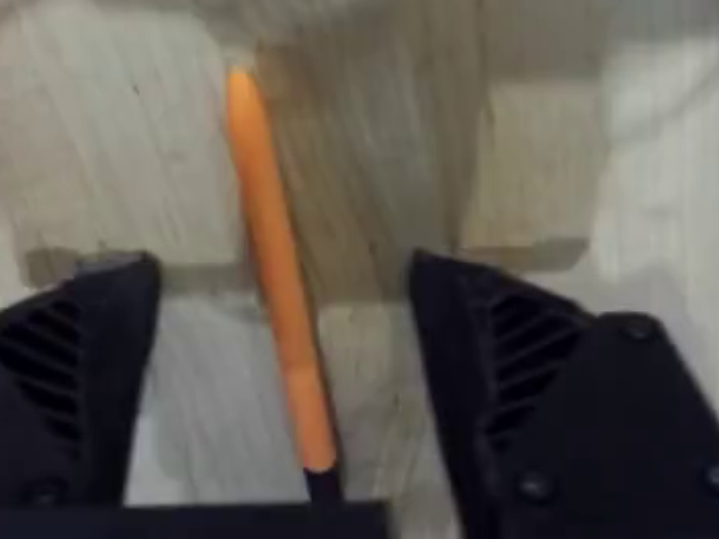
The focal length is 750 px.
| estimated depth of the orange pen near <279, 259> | 20cm |
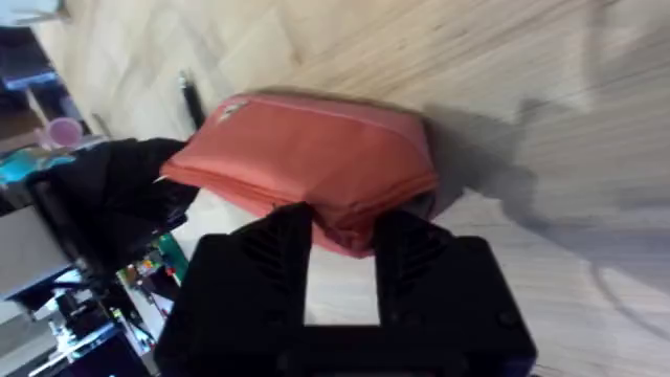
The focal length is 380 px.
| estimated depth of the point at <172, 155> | 31cm |
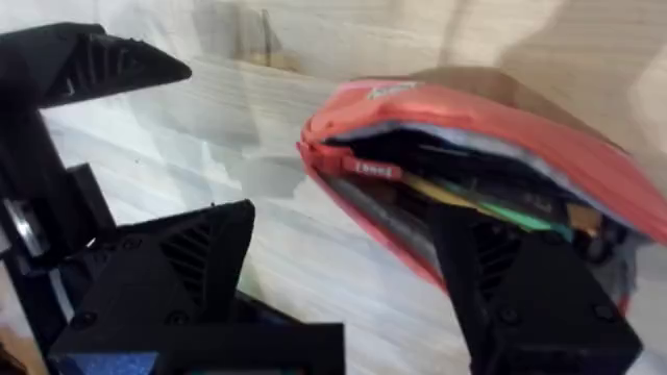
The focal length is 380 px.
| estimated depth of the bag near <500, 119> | 18cm |
